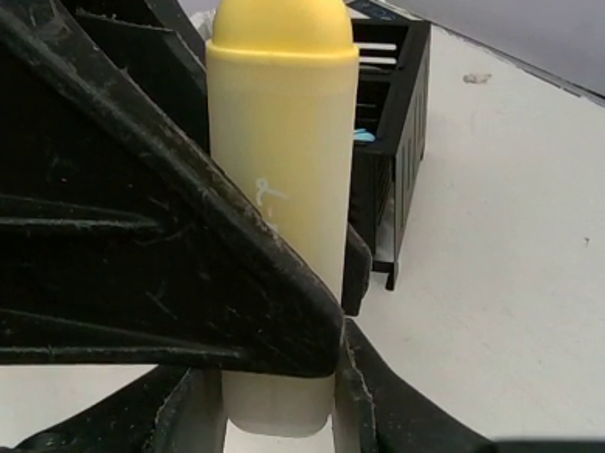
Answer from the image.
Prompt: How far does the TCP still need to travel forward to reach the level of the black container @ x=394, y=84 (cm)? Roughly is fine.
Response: 30

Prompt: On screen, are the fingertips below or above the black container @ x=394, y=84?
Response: below

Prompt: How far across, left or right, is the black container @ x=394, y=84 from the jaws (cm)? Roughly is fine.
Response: right: 7

